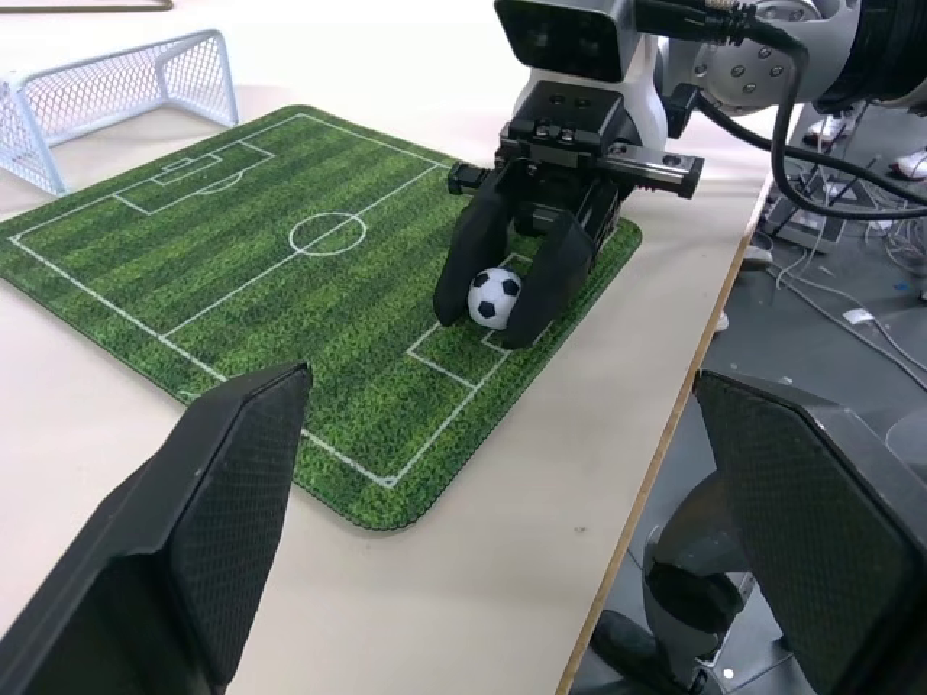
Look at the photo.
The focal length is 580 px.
Would someone who claims the goal lies right of the image centre be mistaken?
=> yes
Which way does the soccer ball slide in the picture if it's pulled away from the goal, right or left?
=> right
